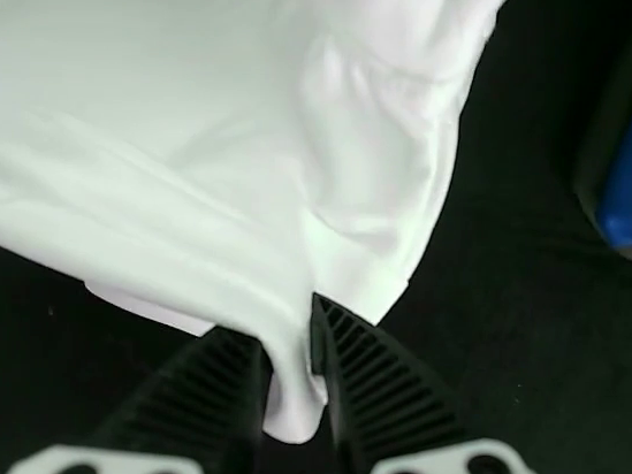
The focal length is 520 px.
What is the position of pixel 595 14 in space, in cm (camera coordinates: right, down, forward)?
(9.9, -7.9, 18.4)

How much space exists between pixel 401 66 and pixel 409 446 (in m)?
0.127

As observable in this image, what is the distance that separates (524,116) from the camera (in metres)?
0.199

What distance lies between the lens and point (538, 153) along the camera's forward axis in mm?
204

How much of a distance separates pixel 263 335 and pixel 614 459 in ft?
0.746

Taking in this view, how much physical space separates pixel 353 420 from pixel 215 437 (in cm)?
2.3

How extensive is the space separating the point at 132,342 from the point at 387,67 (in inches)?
6.60

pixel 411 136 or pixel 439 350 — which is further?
pixel 439 350

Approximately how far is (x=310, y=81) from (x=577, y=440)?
8.37 inches

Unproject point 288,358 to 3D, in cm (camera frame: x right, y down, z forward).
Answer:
(-0.6, 2.8, 12.3)

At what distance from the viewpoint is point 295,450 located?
0.262 m

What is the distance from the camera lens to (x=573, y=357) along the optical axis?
0.781ft

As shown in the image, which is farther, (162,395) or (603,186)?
(603,186)

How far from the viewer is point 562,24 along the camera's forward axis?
18.6 centimetres

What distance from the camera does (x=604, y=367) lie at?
23.9 cm

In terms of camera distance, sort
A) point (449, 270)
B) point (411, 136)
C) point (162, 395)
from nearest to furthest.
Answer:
point (162, 395)
point (411, 136)
point (449, 270)

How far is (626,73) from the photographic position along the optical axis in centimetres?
18.7

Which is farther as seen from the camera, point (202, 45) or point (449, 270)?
point (449, 270)

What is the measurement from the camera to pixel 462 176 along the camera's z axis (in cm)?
20.9

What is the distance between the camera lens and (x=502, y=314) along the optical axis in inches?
9.09

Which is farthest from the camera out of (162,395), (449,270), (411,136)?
(449,270)

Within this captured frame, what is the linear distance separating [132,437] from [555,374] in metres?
0.212

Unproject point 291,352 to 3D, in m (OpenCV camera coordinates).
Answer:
(-0.006, 0.027, 0.124)
